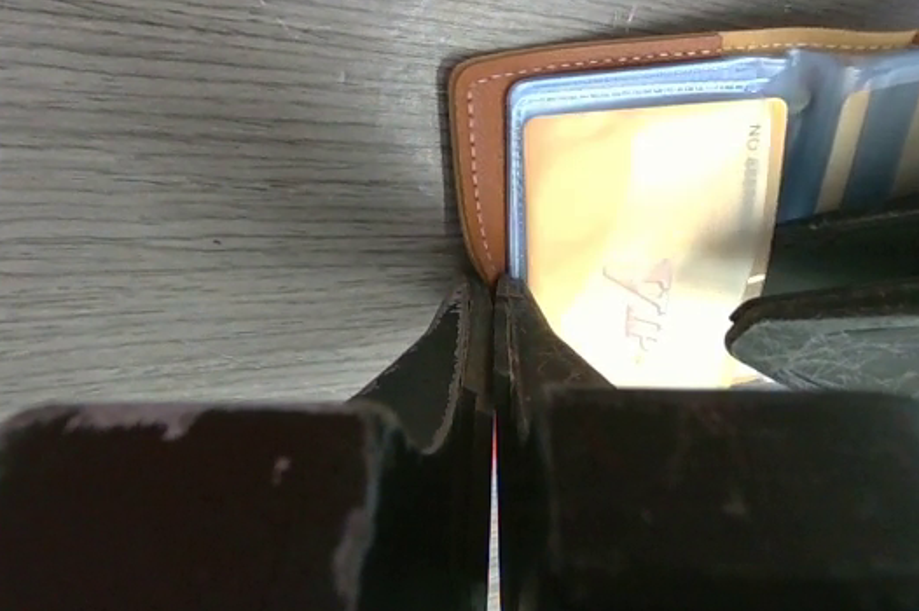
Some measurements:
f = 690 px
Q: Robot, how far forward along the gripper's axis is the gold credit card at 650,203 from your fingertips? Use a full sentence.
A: The along-axis distance from the fingertips to the gold credit card at 650,203 works out to 1.0 cm.
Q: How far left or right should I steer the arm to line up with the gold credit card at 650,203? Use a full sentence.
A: Lining my fingers up with the gold credit card at 650,203 takes a sideways move of 3.3 cm right.
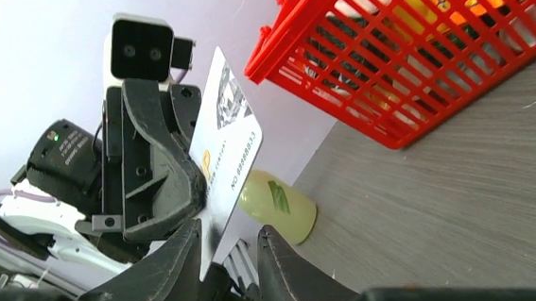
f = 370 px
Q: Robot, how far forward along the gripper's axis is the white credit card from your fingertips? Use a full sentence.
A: The along-axis distance from the fingertips to the white credit card works out to 2.6 cm.
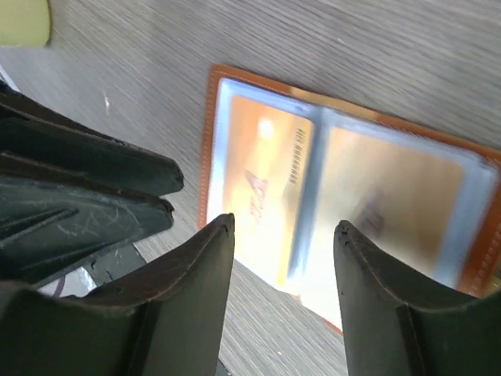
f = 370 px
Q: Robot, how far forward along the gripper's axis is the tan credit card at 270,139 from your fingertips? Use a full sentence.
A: The along-axis distance from the fingertips to the tan credit card at 270,139 works out to 4.5 cm.
